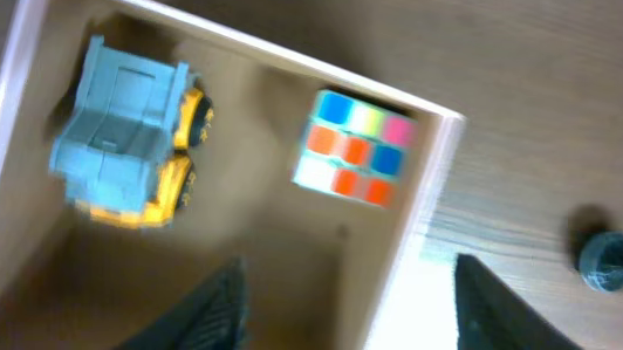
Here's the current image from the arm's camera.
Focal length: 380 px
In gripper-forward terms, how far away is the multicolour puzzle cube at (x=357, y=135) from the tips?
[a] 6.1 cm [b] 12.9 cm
[b]
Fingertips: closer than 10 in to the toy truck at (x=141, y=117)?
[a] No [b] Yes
[b]
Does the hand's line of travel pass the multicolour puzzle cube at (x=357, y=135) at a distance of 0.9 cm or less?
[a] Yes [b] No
[b]
